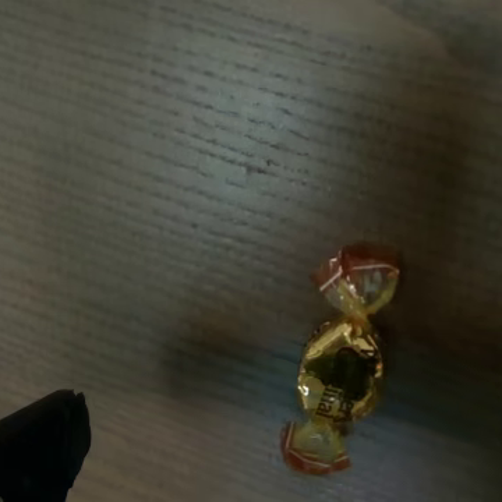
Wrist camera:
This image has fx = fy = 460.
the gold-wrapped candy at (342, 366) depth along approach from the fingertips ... 0.8 cm
